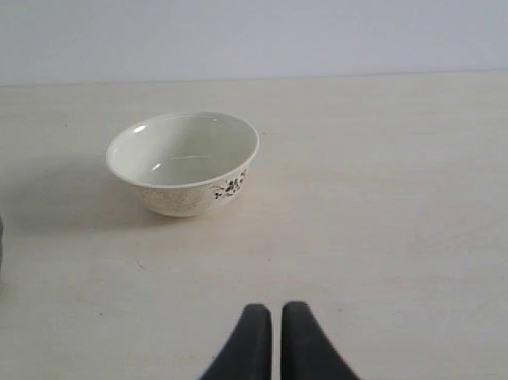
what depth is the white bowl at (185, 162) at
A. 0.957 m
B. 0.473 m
B. 0.473 m
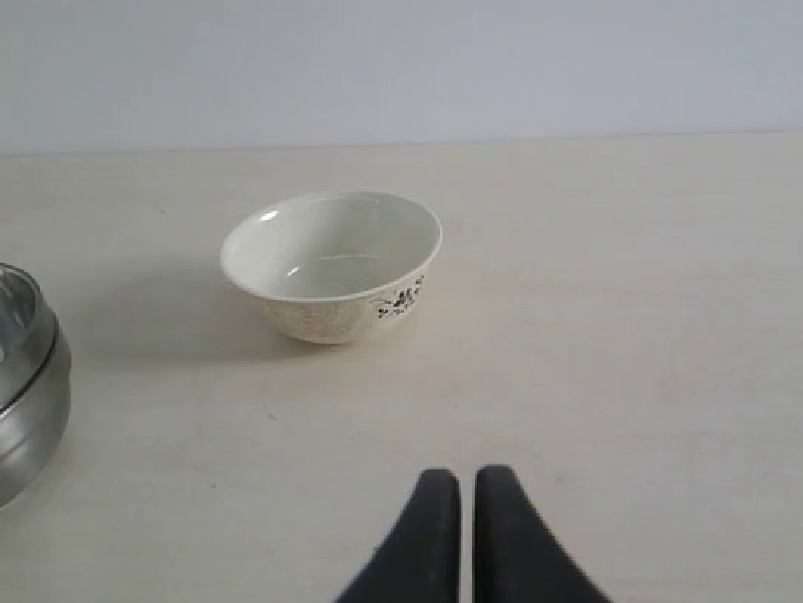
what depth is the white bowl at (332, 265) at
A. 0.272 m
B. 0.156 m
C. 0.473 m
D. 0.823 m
C. 0.473 m
